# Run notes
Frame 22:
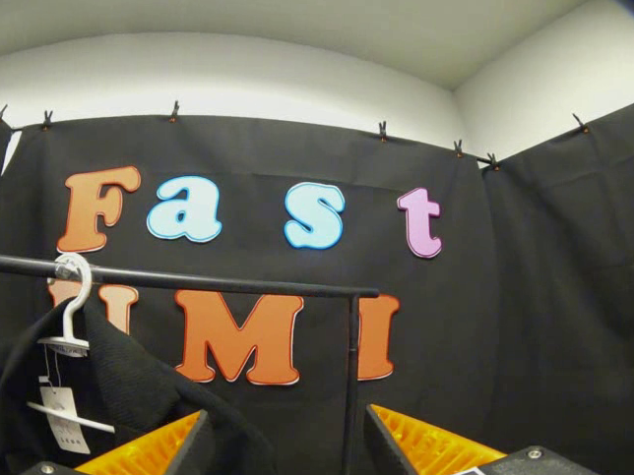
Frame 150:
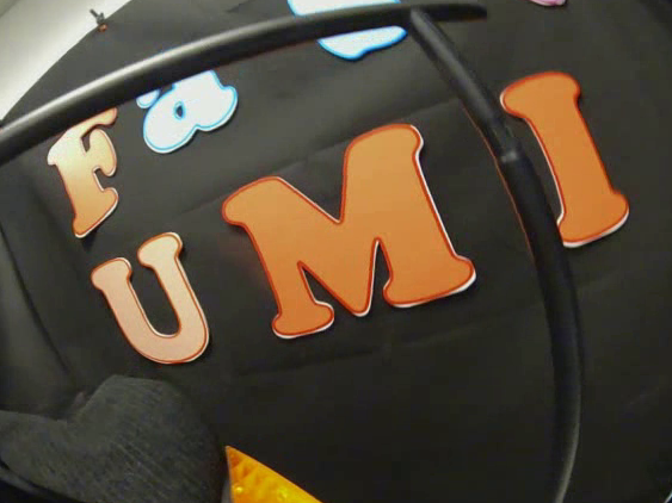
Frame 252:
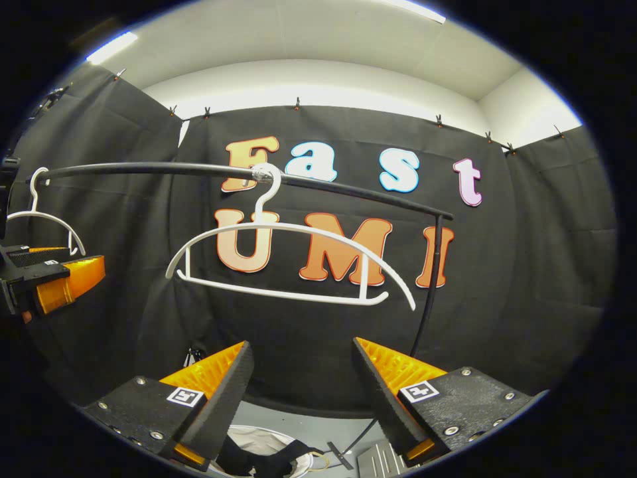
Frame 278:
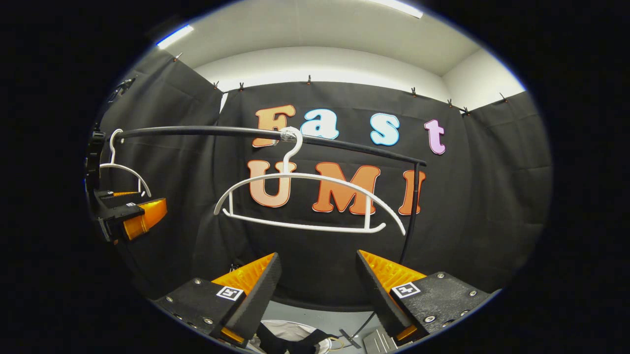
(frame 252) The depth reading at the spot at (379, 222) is 911 mm.
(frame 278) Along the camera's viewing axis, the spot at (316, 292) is 956 mm out.
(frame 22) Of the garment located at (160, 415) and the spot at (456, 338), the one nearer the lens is the garment located at (160, 415).
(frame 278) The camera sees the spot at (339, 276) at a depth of 932 mm.
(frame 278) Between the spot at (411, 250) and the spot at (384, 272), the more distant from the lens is the spot at (411, 250).
